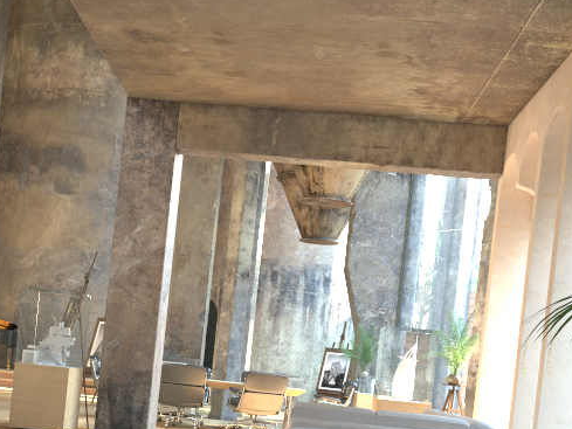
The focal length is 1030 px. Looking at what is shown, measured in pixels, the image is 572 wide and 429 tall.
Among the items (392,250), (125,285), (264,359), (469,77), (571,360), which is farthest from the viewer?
(264,359)

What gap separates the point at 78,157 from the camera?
84.3 ft

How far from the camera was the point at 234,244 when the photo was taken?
17.9 metres

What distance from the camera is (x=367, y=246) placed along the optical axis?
18234 mm

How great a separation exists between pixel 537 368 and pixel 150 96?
5.24 m

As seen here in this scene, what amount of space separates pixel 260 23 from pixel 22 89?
18228mm

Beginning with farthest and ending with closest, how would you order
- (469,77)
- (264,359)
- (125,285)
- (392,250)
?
(264,359)
(392,250)
(125,285)
(469,77)

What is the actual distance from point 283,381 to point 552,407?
5594 millimetres

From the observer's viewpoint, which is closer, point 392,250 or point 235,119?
point 235,119

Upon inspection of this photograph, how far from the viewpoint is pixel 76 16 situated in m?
26.2

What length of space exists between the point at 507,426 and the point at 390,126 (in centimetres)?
357

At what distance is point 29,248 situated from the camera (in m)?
25.4

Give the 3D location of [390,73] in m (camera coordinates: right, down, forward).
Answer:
(0.97, -1.32, 10.33)

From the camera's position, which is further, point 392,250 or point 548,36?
point 392,250

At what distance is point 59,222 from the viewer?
25.4 m

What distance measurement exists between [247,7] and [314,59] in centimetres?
137

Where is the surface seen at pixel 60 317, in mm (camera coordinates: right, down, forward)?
(-9727, 4351, 43752)

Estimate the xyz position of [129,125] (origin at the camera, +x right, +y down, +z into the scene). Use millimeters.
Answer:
(-1795, -1004, 11973)

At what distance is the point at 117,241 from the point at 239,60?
8.91ft

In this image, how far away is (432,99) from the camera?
36.5 ft

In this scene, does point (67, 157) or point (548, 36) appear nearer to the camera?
point (548, 36)

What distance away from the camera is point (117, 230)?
11.8m

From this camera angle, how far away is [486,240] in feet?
53.1
